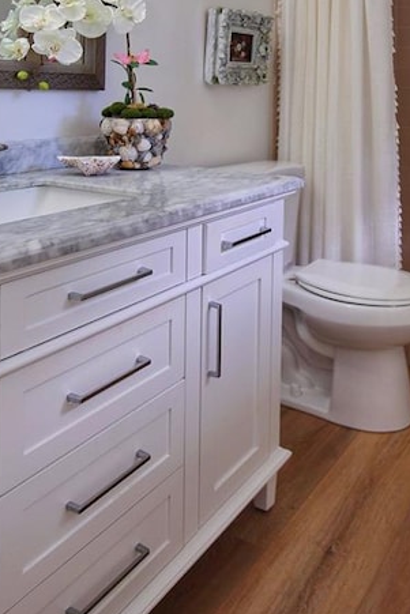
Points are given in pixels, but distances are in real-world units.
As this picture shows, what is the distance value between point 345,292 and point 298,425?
1.65ft

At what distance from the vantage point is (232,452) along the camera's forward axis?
5.44ft

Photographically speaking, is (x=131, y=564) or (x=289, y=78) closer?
(x=131, y=564)

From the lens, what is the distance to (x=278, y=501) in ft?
6.47

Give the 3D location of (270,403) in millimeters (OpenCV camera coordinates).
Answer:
(177, 248, 1814)

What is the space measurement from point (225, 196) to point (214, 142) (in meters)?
1.05

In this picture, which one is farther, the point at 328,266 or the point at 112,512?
the point at 328,266

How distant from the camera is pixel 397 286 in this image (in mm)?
2264

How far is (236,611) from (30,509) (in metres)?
0.70

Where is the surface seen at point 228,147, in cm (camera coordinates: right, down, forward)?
(9, -61, 248)

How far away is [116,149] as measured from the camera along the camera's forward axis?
1.78 meters

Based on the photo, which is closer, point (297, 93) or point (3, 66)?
point (3, 66)

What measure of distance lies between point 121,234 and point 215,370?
1.63ft

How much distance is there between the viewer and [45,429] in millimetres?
1095

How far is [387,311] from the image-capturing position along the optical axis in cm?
215

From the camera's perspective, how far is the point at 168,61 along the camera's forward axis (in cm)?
210

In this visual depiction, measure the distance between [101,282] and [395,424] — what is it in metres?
1.51

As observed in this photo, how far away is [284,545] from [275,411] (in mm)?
326

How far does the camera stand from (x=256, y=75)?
8.12 feet

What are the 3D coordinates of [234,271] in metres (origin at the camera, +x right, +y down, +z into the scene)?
(0.07, -0.09, 1.54)

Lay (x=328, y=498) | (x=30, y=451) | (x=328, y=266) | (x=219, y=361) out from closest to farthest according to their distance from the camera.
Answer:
1. (x=30, y=451)
2. (x=219, y=361)
3. (x=328, y=498)
4. (x=328, y=266)

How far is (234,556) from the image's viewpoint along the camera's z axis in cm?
176

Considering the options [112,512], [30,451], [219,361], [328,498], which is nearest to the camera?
[30,451]
